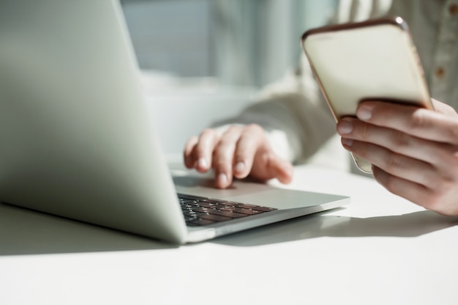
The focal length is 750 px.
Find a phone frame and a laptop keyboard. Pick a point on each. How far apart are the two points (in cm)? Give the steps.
Phone frame: at (359, 25), depth ≈ 59.9 cm
Laptop keyboard: at (215, 210), depth ≈ 65.2 cm
Difference in the image plane ≈ 19.1 cm
Depth difference = 65.2 - 59.9 = 5.3 cm
Straight-line distance = sqrt(difference in the image plane^2 + depth difference^2) = sqrt(19.1^2 + 5.3^2) = 19.8 cm
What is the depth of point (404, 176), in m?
0.665
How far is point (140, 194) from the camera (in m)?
0.563
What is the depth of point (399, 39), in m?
0.583
